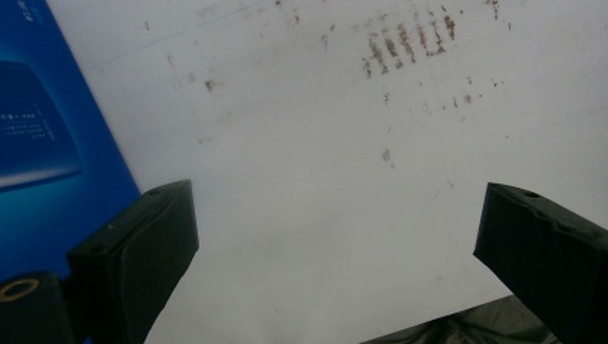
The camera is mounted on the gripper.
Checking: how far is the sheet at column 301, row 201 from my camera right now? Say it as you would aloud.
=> twenty-five centimetres
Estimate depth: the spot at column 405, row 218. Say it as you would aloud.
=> twenty-six centimetres
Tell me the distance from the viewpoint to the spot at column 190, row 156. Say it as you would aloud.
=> twenty-four centimetres
